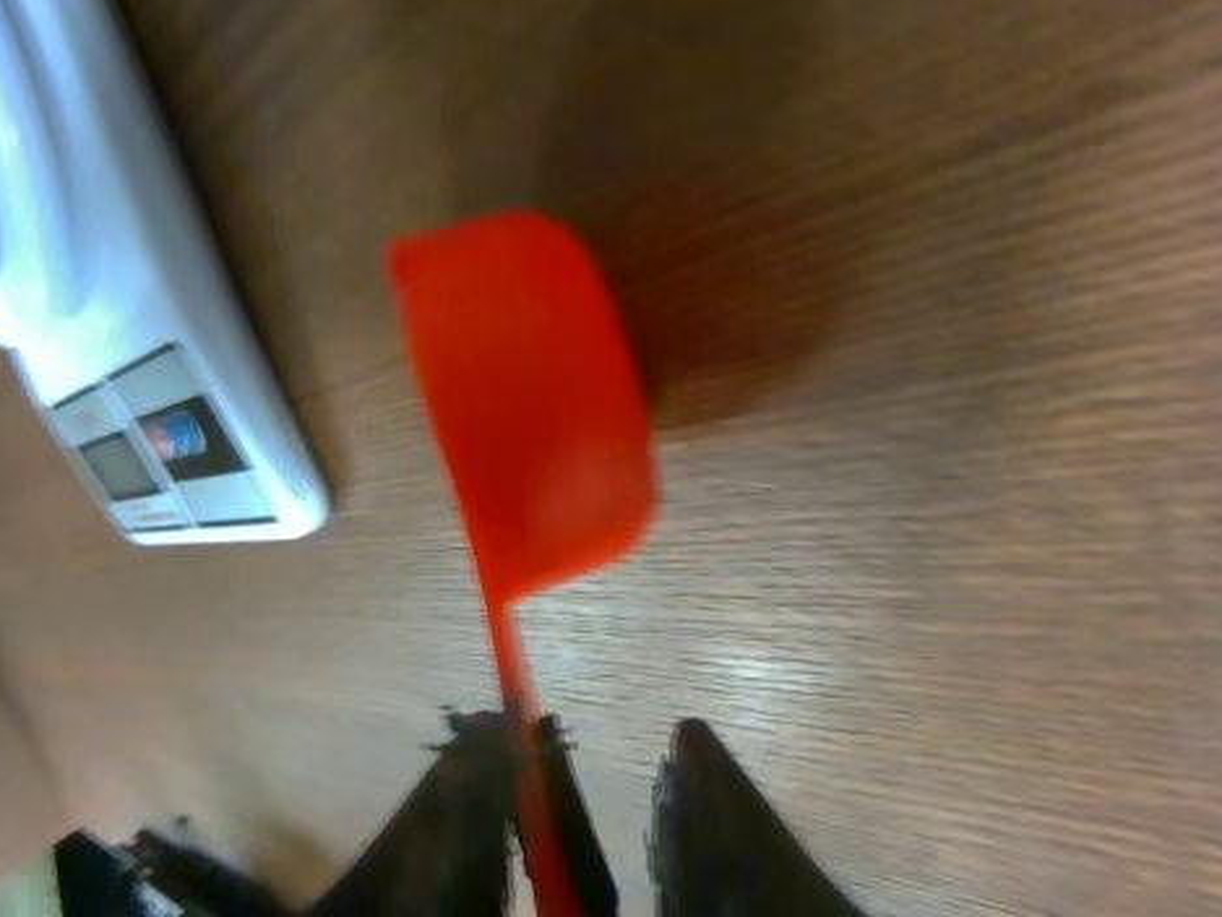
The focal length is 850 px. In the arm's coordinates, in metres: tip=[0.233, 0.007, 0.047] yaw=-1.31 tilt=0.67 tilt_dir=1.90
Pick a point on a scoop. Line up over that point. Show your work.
Scoop: at (519, 355)
Spot straight below the gripper: (832, 527)
Gap right in the image ≈ -0.030 m
Gap up in the image ≈ 0.034 m
Image right, in the arm's axes = (cos(yaw), sin(yaw)) = (cos(-1.31), sin(-1.31)) = (0.258, -0.966)
Image up, in the arm's axes = (-sin(yaw), cos(yaw)) = (0.966, 0.258)
Move = gap right × image right + gap up × image up = -0.030 × (0.258, -0.966) + 0.034 × (0.966, 0.258) = (0.025, 0.038) m
New position = tip + move = (0.233, 0.007) + (0.025, 0.038) = (0.258, 0.045) m
Distance to move = √(0.025² + 0.038²) = 0.045 m
Lined up before the move (within 0.02 m)? 0.045 ≥ 0.02, so no
